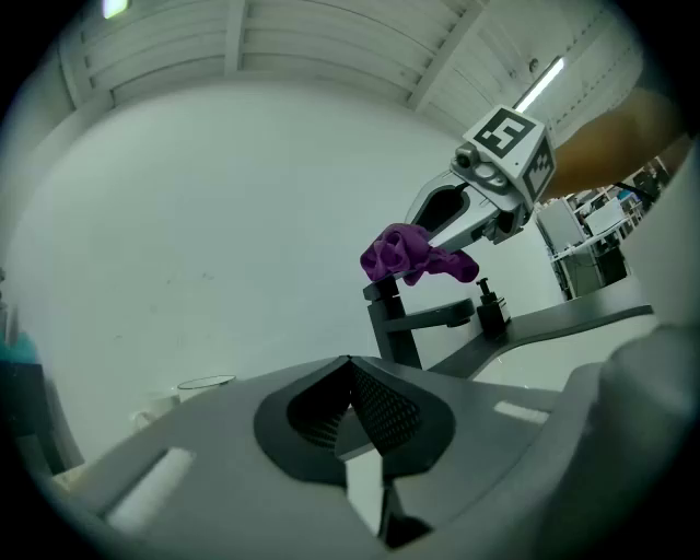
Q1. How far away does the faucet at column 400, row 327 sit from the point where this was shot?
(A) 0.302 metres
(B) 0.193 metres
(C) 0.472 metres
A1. B

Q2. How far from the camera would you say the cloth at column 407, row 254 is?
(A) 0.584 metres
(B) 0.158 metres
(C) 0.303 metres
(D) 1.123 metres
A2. B

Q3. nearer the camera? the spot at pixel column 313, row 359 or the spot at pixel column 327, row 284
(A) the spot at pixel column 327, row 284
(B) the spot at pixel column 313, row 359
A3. B

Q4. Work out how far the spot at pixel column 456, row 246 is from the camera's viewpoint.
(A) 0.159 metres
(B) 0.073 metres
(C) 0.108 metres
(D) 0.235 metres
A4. A

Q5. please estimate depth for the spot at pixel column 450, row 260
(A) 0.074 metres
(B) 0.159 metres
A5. B

